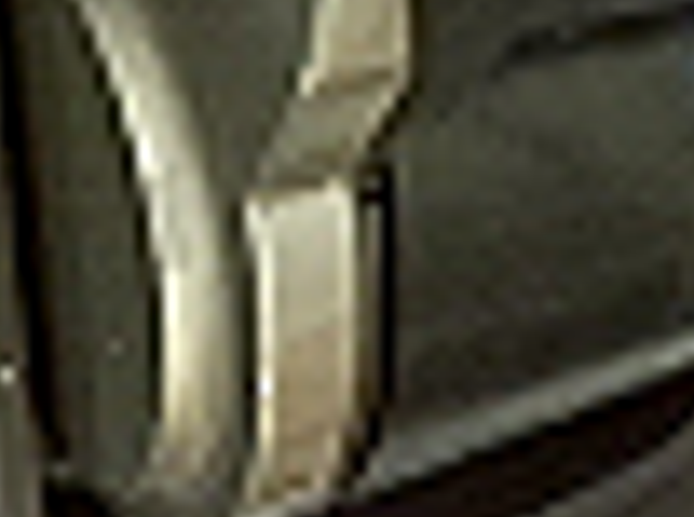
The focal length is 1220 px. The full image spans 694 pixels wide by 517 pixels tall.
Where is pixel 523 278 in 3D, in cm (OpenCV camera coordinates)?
(2.6, 0.3, 18.6)

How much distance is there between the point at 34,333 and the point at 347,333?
2.53 inches

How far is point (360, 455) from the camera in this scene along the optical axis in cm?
18.5

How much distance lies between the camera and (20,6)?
17.9 centimetres

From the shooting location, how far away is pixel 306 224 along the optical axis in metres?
0.159

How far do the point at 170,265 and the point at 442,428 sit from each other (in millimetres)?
55

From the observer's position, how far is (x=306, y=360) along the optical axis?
0.546ft

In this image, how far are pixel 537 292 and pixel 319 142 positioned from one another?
5.3cm

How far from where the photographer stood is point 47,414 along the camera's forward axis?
0.691 ft

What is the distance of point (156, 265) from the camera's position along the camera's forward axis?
16.3 cm

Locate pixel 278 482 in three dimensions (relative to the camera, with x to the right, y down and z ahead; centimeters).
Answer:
(-1.0, 3.3, 17.9)

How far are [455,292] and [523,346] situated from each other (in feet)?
0.067

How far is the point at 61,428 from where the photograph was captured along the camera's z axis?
0.685 ft

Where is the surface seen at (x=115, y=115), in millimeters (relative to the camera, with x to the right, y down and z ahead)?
(-31, -19, 163)

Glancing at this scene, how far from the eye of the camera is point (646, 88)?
0.643 ft

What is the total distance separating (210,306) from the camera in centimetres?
16.5

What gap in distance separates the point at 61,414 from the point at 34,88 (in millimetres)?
58
